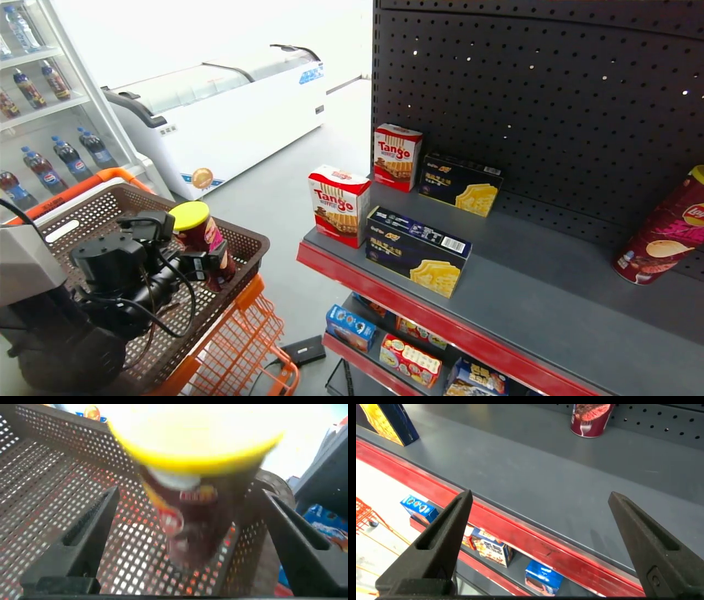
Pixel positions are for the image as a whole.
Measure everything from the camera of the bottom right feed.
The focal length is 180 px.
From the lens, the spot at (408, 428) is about 332 mm away.
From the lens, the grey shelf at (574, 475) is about 311 mm away.
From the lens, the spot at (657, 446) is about 377 mm away.
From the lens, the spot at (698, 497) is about 294 mm away.
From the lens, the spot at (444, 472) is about 309 mm away.
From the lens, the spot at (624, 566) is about 211 mm away.
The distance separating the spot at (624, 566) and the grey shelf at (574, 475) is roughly 164 mm.
